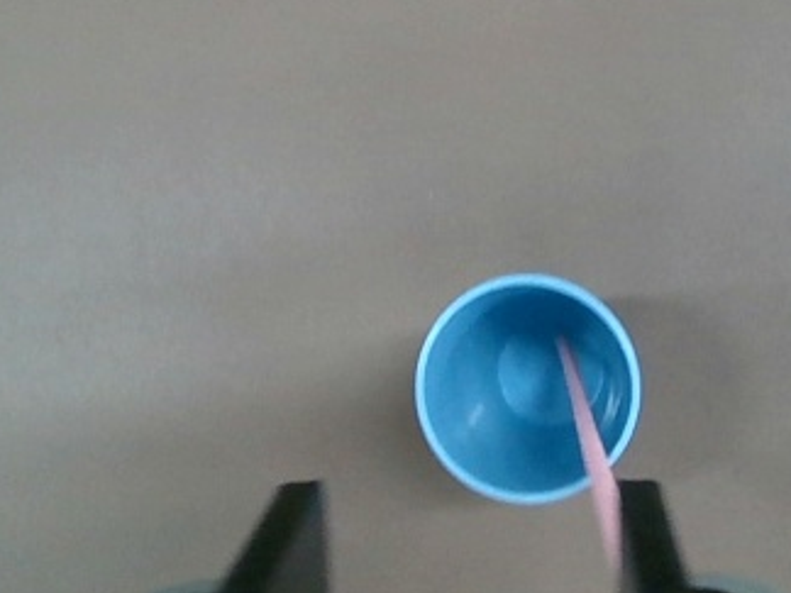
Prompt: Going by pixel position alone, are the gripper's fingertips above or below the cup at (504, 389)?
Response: In the 2D image, the gripper's fingertips are below the cup at (504, 389).

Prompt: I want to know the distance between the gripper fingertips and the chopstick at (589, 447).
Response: 19.7 cm in a straight line.

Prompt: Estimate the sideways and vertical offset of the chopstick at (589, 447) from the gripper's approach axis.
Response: You'd move 3.4 cm right and 6.2 cm down.

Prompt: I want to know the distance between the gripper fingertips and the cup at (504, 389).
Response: 26.4 cm in a straight line.

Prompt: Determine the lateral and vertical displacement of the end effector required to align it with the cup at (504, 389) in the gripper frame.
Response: Go 0.1 cm right and 6.4 cm down.

